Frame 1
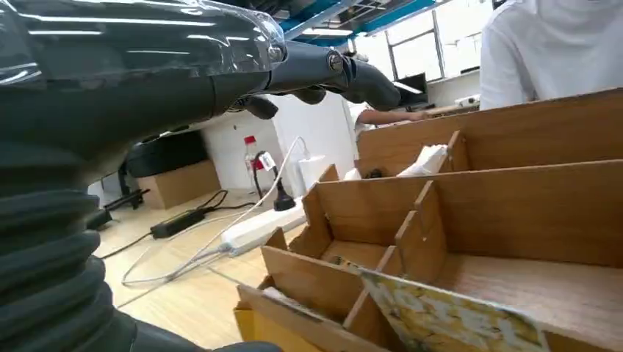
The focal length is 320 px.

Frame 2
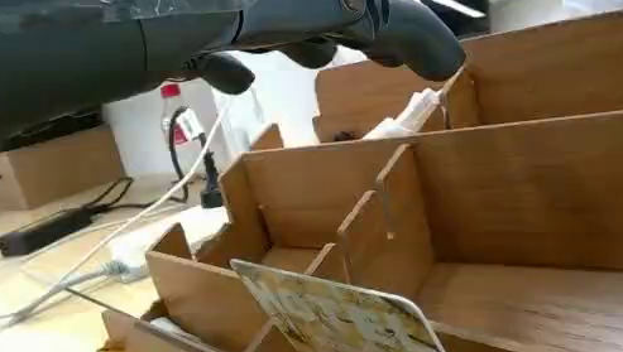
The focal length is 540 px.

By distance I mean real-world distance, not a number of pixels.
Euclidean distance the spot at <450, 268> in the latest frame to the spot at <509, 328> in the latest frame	4.0 cm
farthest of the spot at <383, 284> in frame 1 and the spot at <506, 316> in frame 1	the spot at <383, 284> in frame 1
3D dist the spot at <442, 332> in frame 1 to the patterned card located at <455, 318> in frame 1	1.2 cm
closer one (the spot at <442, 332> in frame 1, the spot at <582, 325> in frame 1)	the spot at <442, 332> in frame 1
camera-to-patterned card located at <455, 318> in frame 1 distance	8.0 cm
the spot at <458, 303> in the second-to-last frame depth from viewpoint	7.5 cm
